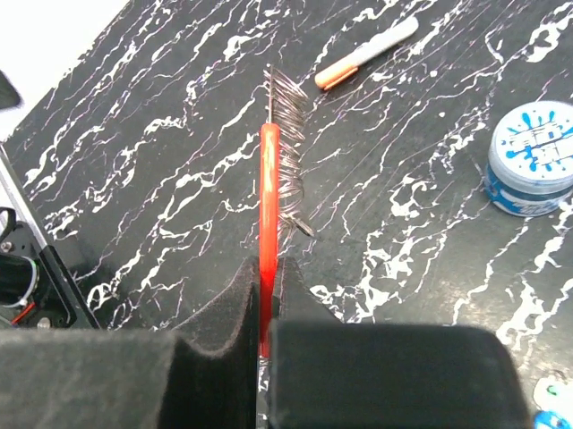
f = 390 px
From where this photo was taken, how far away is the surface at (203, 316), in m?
0.085 meters
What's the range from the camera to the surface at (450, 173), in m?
0.347 meters
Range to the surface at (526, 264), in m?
0.301 meters
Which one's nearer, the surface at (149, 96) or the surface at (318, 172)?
The surface at (318, 172)
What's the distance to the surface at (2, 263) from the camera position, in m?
0.451 meters
